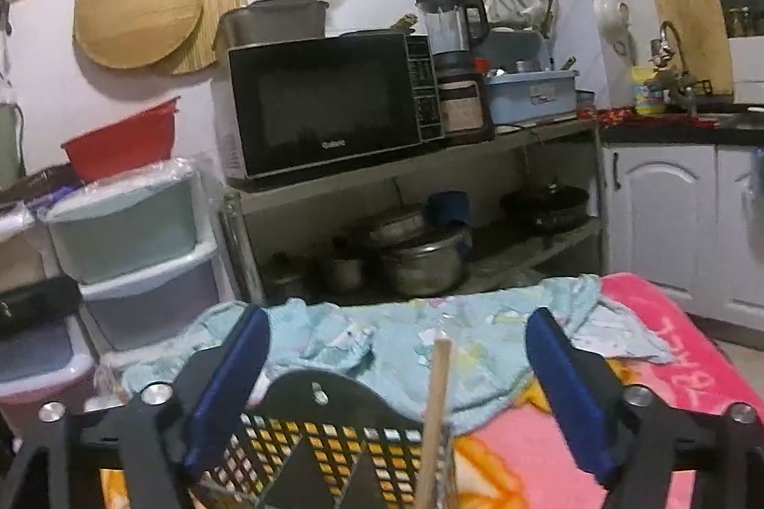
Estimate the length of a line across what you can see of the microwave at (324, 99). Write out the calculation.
Actual size ≈ 27.7 cm
Opposite edges: (317, 38), (334, 172)
Size in pixels = sqrt((334 - 317)^2 + (172 - 38)^2) = 135 px
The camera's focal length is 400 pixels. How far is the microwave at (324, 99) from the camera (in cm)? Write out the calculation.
Depth = focal length * actual size / size in pixels = 400 * 27.7 / 135 = 82.1 cm
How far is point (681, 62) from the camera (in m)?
1.19
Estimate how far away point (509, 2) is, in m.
1.47
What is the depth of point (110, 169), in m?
0.63
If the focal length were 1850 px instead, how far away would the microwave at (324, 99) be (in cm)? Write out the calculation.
Depth = focal length * actual size / size in pixels = 1850 * 27.7 / 135 = 379.6 cm
